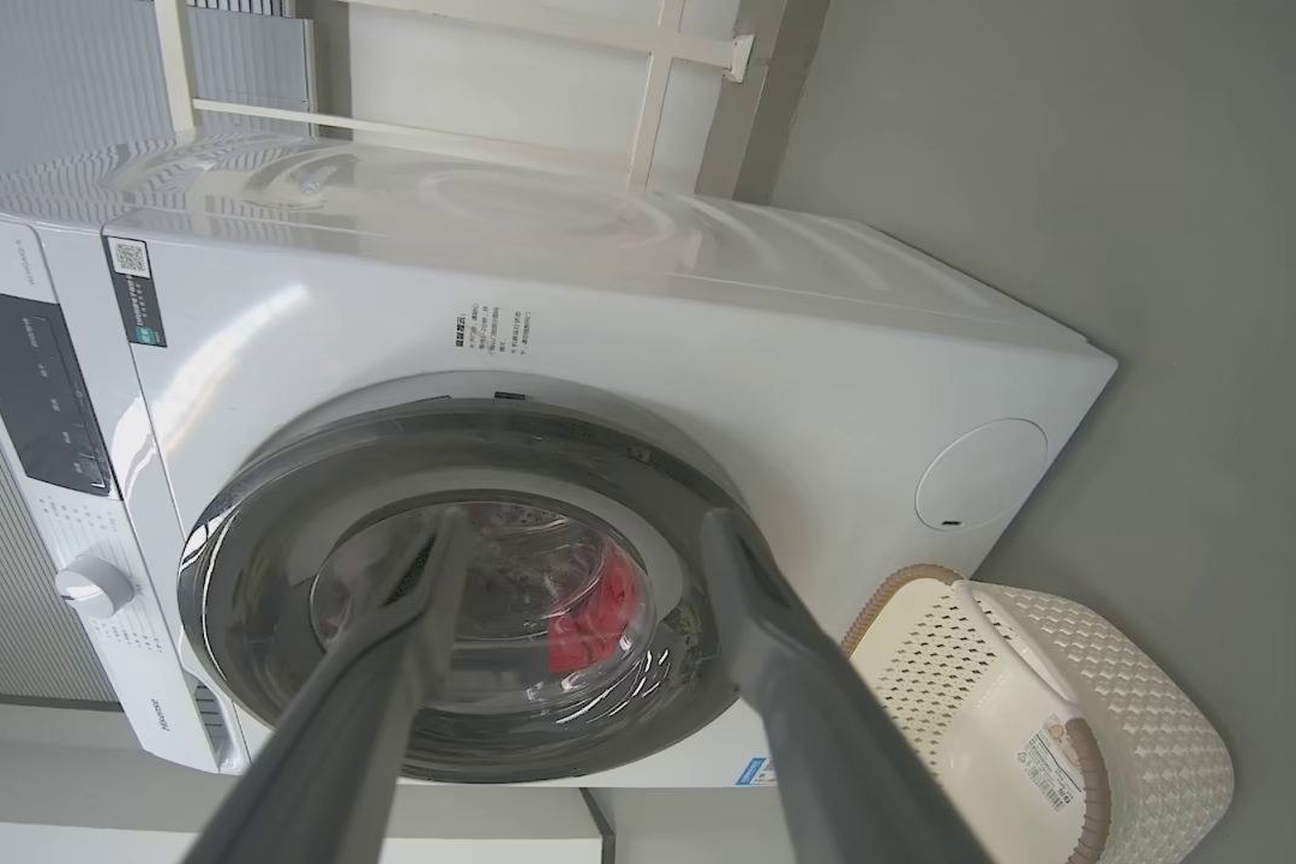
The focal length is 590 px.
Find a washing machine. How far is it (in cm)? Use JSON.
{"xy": [315, 340], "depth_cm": 35.0}
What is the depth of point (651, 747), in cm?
55.9
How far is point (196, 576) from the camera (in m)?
0.39
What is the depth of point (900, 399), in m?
0.40
